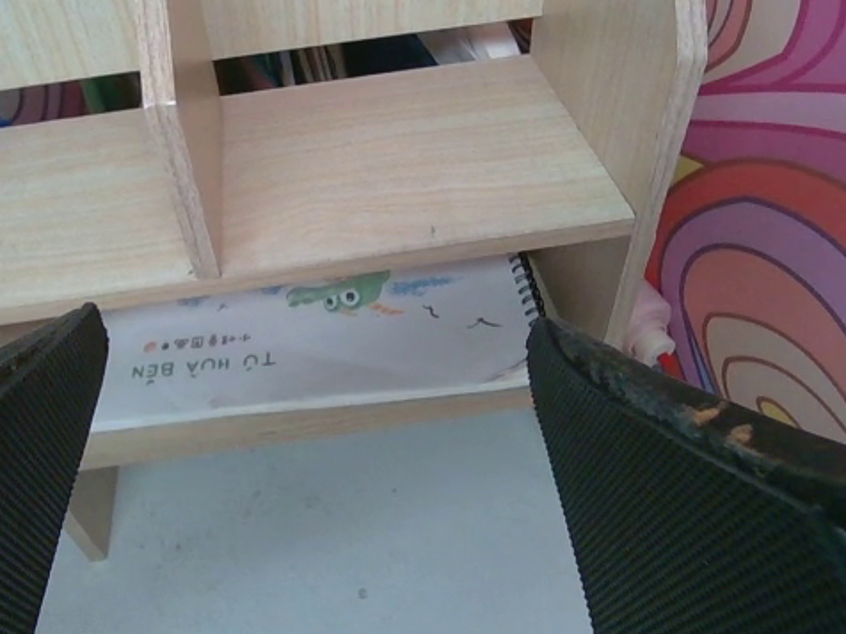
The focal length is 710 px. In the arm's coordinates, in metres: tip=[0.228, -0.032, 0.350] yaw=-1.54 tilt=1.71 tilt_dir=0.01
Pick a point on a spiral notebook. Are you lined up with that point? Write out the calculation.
Spiral notebook: at (438, 331)
Where the gripper would land, going straight down: (350, 536)
Error right in the image ~ 0.046 m
Error up in the image ~ 0.168 m
Image right, in the arm's axes = (cos(yaw), sin(yaw)) = (cos(-1.54), sin(-1.54)) = (0.031, -1.000)
Image up, in the arm's axes = (-sin(yaw), cos(yaw)) = (1.000, 0.031)
Move = error right * image right + error up * image up = 0.046 * (0.031, -1.000) + 0.168 * (1.000, 0.031) = (0.169, -0.041) m
New position = tip + move = (0.228, -0.032) + (0.169, -0.041) = (0.397, -0.073) m
Distance to move = sqrt(0.169**2 + (-0.041)**2) = 0.174 m
Lined up (within 0.02 m)? 0.174 >= 0.02, so no
